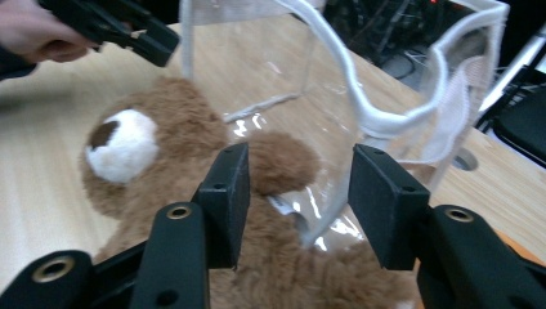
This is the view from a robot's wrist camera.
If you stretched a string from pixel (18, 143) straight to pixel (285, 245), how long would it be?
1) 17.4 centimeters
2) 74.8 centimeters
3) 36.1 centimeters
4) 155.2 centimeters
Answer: 3
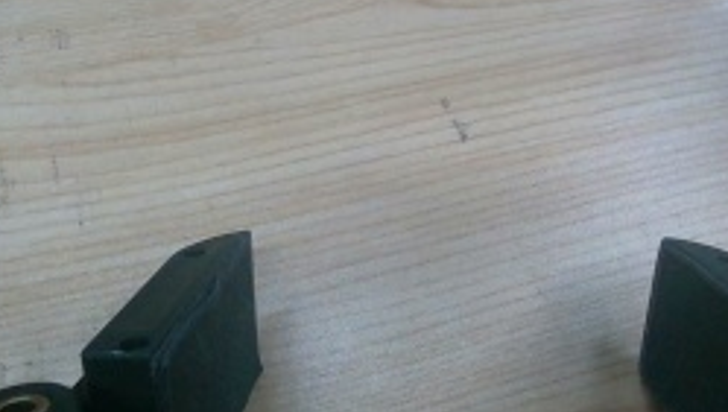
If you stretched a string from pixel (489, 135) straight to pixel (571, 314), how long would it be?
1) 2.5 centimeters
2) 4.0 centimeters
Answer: 2
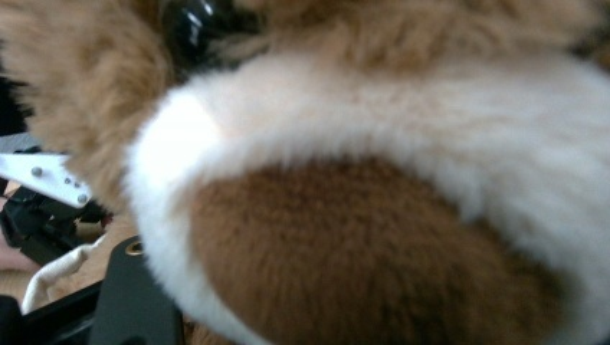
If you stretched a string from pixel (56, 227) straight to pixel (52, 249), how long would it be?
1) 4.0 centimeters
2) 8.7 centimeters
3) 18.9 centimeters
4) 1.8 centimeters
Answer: 4
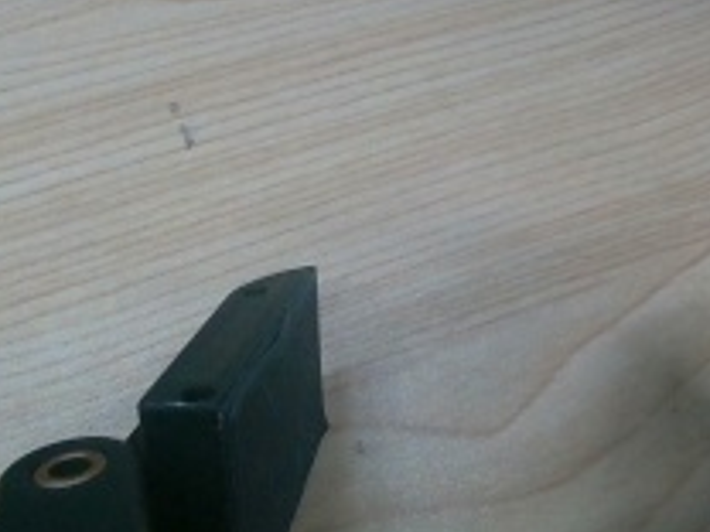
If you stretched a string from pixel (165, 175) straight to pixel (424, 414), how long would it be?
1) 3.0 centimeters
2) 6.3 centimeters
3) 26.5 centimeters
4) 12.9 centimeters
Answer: 2
